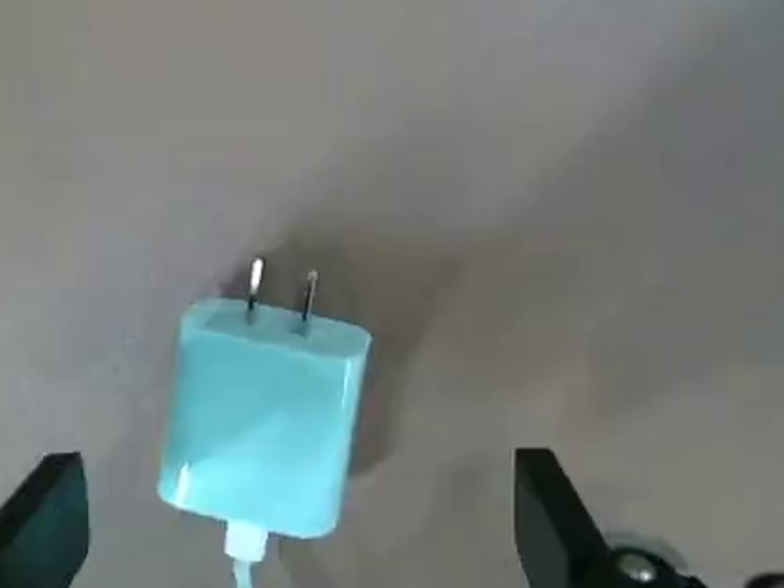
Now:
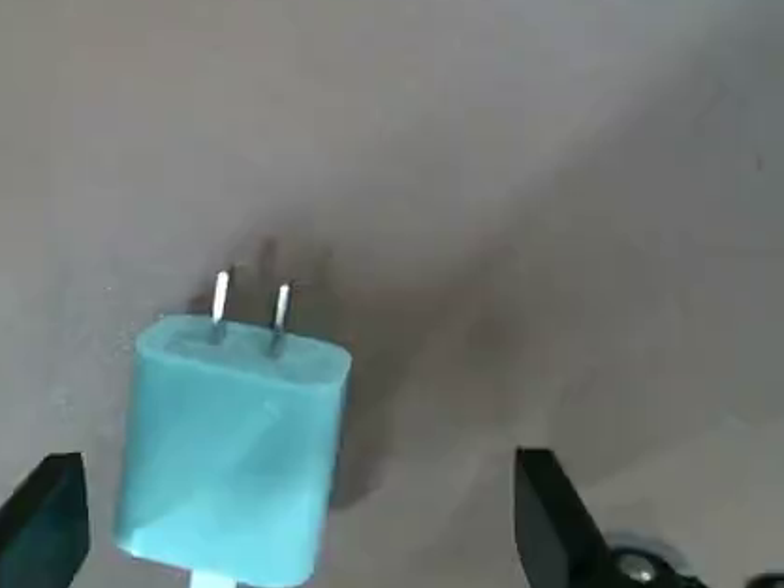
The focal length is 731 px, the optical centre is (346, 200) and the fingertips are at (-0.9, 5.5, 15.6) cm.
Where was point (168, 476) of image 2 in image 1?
[207, 437]
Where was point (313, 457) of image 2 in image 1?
[336, 422]
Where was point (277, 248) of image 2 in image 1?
[300, 240]
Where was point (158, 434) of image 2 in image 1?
[198, 401]
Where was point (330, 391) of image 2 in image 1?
[352, 365]
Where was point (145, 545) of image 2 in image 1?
[187, 497]
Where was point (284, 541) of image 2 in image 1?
[312, 495]
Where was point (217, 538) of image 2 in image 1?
[251, 491]
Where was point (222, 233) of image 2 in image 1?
[247, 226]
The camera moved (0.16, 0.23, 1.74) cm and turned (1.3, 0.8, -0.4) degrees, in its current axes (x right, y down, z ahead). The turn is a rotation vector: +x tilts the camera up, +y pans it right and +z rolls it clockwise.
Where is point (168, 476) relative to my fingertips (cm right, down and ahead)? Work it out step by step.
Match in image 1: (207, 437)
Lens distortion: small
With the camera's turn undone = (207, 437) rotated by (-1.3, -0.8, 0.4) degrees = (194, 455)
Shift in x = 194 - 168 = 26 px
Pixels from centre = 194 - 346 = -152 px
Depth = (focal length * move right - pixels from centre * move ahead) / shift = (731 * 0.16 - (-152) * 1.74) / 26 = (116.96 - (-264.48)) / 26 = 381.44 / 26 = 14.7 cm
Right of the camera = (x - centre x) * depth / focal length = (168 - 346) * 14.7 / 731 = -3.6 cm
Down from the camera = (y - centre y) * depth / focal length = (476 - 200) * 14.7 / 731 = 5.6 cm
Offset = (right, down, depth) - fingertips = (-3.6, 5.6, 14.7) - (-0.9, 5.5, 15.6) = (-2.7, 0.1, -0.9) cm
Between the fingers? maybe
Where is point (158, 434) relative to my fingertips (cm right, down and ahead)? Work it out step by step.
Match in image 1: (198, 401)
Lens distortion: small
With the camera's turn undone = (198, 401) rotated by (-1.3, -0.8, 0.4) degrees = (185, 418)
Shift in x = 185 - 158 = 27 px
Pixels from centre = 185 - 346 = -161 px
Depth = (focal length * move right - pixels from centre * move ahead) / shift = (731 * 0.16 - (-161) * 1.74) / 27 = (116.96 - (-280.14)) / 27 = 397.1 / 27 = 14.7 cm
Right of the camera = (x - centre x) * depth / focal length = (158 - 346) * 14.7 / 731 = -3.8 cm
Down from the camera = (y - centre y) * depth / focal length = (434 - 200) * 14.7 / 731 = 4.7 cm
Offset = (right, down, depth) - fingertips = (-3.8, 4.7, 14.7) - (-0.9, 5.5, 15.6) = (-2.9, -0.8, -0.9) cm
Between the fingers? maybe
